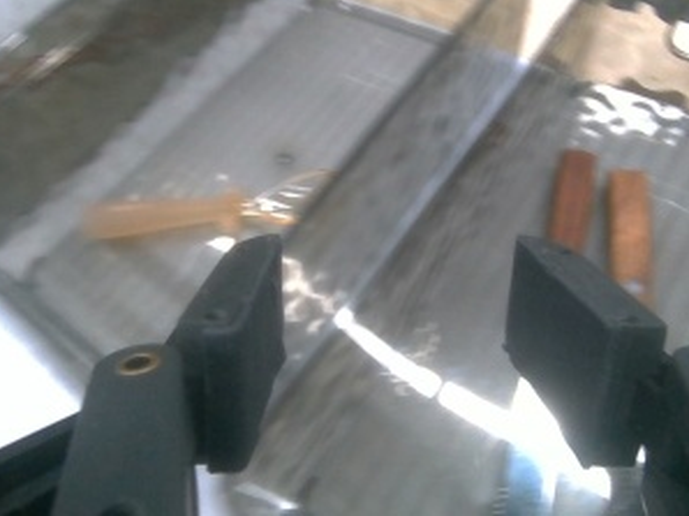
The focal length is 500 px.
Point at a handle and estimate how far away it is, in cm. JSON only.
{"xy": [121, 220], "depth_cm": 25.0}
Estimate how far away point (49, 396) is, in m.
0.223
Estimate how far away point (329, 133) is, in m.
0.278
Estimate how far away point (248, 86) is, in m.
0.306
